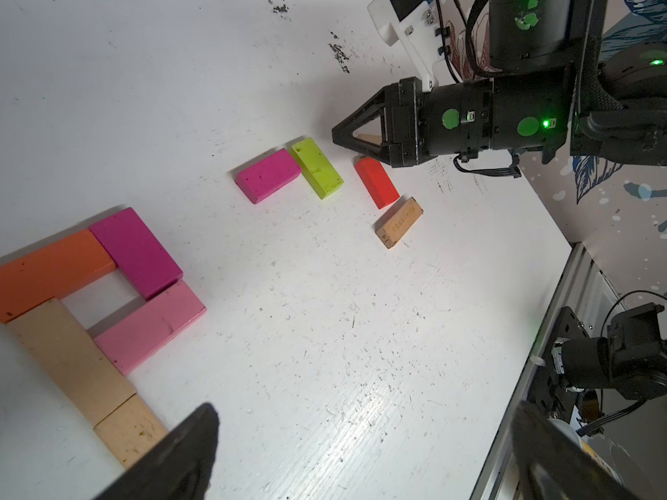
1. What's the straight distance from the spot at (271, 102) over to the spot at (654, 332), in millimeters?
~502 mm
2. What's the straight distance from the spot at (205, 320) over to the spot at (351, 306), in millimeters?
~132 mm
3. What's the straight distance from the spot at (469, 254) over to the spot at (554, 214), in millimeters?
~350 mm
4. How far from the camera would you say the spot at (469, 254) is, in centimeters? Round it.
~41 cm
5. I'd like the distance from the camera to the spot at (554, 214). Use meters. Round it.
~0.60 m
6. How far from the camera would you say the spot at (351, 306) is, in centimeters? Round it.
~31 cm
